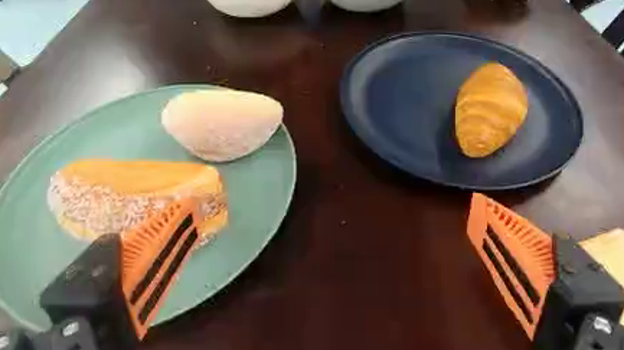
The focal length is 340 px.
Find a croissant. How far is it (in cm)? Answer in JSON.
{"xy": [492, 110], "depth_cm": 32.8}
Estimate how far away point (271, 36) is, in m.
0.50
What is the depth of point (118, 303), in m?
0.11
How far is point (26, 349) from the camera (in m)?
0.10
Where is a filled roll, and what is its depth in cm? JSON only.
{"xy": [111, 196], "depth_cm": 23.8}
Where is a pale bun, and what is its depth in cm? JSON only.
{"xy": [222, 126], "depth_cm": 30.7}
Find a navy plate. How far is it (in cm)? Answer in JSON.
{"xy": [395, 107], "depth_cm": 38.2}
